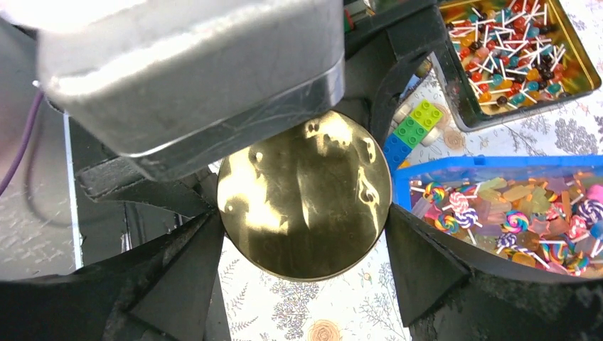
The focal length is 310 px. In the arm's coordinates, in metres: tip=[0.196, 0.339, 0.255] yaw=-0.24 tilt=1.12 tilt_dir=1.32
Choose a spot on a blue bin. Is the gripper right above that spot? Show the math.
Blue bin: at (480, 168)
Spot straight below the gripper: (302, 211)
Error right in the image ≈ 0.181 m
Error up in the image ≈ 0.062 m
Image right, in the arm's axes = (cos(yaw), sin(yaw)) = (cos(-0.24), sin(-0.24)) = (0.971, -0.238)
Image up, in the arm's axes = (-sin(yaw), cos(yaw)) = (0.238, 0.971)
Move = error right * image right + error up * image up = 0.181 * (0.971, -0.238) + 0.062 * (0.238, 0.971) = (0.191, 0.017) m
Goal = tip + move = (0.196, 0.339) + (0.191, 0.017) = (0.387, 0.356) m
Length of the move = sqrt(0.191^2 + 0.017^2) = 0.192 m
Lined up (within 0.02 m)? 0.192 >= 0.02, so no
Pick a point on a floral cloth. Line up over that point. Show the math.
Floral cloth: at (342, 308)
Spot straight below the gripper: (302, 211)
Error right in the image ≈ 0.048 m
Error up in the image ≈ -0.088 m
Image right, in the arm's axes = (cos(yaw), sin(yaw)) = (cos(-0.24), sin(-0.24)) = (0.971, -0.238)
Image up, in the arm's axes = (-sin(yaw), cos(yaw)) = (0.238, 0.971)
Move = error right * image right + error up * image up = 0.048 * (0.971, -0.238) + (-0.088) * (0.238, 0.971) = (0.026, -0.097) m
Goal = tip + move = (0.196, 0.339) + (0.026, -0.097) = (0.222, 0.242) m
Length of the move = sqrt(0.026^2 + (-0.097)^2) = 0.100 m
Lined up before moving (within 0.02 m)? 0.100 >= 0.02, so no
